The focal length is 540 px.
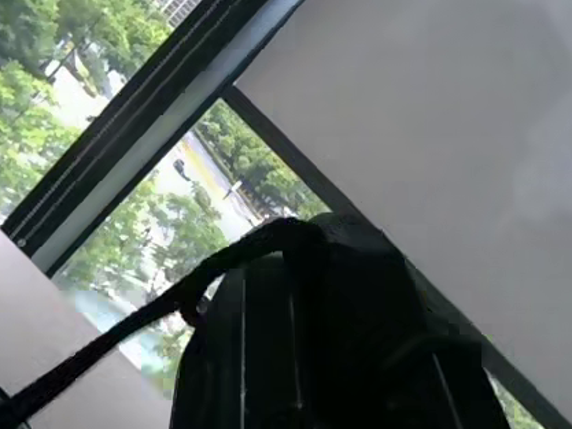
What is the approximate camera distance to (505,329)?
679 millimetres

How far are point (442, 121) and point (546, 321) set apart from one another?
0.264 meters

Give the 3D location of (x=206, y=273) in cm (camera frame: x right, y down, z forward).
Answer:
(-1.2, 0.9, 8.3)

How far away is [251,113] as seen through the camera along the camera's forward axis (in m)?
0.735

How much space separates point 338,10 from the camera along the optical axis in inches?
26.53

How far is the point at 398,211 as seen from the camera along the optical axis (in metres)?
0.701

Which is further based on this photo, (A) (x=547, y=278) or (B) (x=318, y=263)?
(A) (x=547, y=278)

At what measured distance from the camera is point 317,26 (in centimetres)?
68.2

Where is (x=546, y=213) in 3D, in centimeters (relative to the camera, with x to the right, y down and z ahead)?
(30.1, -0.2, 65.5)

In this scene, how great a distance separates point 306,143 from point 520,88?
0.259 meters

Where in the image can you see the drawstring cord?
(107, 347)

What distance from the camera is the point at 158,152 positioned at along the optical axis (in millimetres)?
748

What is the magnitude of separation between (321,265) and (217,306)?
0.016 meters

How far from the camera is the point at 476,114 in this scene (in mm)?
663

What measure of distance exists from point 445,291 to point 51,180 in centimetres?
54.2

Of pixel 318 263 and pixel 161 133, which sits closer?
pixel 318 263

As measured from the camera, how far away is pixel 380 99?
2.244ft
